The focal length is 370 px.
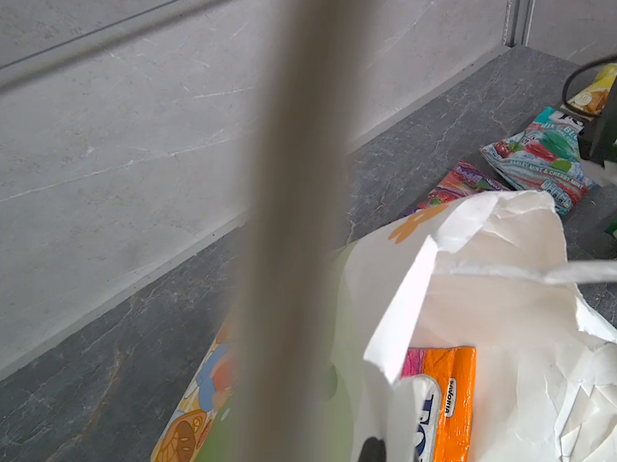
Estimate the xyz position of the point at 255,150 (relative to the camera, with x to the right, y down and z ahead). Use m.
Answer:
(-0.062, -0.096, 0.512)

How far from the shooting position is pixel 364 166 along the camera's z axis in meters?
0.53

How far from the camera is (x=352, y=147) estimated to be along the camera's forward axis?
560 mm

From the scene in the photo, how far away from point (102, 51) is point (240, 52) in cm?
12.7

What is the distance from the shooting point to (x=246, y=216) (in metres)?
0.52

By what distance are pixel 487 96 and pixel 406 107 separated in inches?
5.12

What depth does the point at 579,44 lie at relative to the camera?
59.3 centimetres

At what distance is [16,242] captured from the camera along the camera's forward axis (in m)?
0.43

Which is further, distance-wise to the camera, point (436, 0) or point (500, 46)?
point (500, 46)

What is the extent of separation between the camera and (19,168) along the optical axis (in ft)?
1.32

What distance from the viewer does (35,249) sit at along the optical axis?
17.40 inches

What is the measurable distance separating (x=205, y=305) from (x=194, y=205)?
127mm

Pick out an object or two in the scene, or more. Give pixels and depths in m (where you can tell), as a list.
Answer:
- teal packet [537, 165]: 0.409 m
- orange snack packet [456, 413]

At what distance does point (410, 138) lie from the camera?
54.1 centimetres

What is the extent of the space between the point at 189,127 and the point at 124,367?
9.71 inches

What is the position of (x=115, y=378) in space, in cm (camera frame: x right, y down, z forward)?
(-18.5, 13.9, 41.7)

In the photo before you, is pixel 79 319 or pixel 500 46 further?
pixel 500 46

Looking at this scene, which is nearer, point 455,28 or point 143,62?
point 143,62
